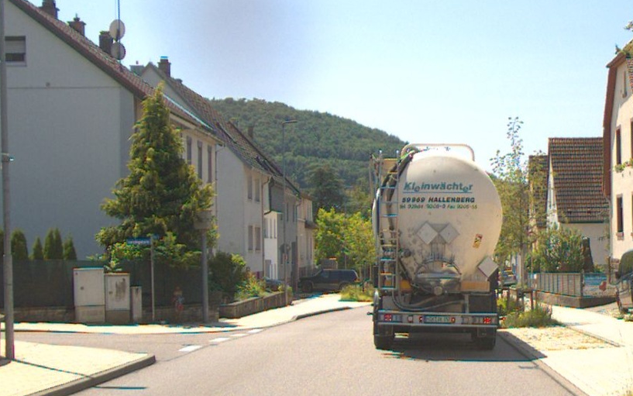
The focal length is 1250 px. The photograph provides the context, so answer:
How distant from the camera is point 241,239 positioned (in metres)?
68.8

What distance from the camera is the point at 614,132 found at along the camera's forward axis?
54583mm

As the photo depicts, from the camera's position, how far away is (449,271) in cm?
2317

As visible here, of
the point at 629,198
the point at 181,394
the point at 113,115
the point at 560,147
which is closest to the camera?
the point at 181,394

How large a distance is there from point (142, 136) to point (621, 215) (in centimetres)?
2358

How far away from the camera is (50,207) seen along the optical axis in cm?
4340

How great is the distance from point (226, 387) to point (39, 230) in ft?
89.6

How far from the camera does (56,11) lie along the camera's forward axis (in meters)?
51.5

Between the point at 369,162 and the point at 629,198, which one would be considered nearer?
the point at 369,162

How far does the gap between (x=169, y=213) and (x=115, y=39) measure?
1133 centimetres

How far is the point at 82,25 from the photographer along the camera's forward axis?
52.0m

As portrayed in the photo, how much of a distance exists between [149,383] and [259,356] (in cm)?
573

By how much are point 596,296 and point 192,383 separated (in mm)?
31412

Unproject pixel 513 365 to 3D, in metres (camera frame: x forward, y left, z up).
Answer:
(21.25, -3.38, -2.75)

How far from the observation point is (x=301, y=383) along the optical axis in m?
17.8

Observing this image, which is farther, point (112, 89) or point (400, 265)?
point (112, 89)

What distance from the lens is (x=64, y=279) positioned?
3570 centimetres

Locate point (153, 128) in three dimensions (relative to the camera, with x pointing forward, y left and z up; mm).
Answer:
(39286, 4925, 2018)

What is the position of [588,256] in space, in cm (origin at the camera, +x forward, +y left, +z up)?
(6980, -1539, -315)

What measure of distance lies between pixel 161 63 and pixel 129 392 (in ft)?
188

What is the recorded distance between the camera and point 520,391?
1660 cm

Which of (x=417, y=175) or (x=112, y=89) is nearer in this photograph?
(x=417, y=175)

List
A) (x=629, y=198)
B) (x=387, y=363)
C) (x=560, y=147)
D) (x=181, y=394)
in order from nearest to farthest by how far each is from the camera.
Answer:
(x=181, y=394)
(x=387, y=363)
(x=629, y=198)
(x=560, y=147)
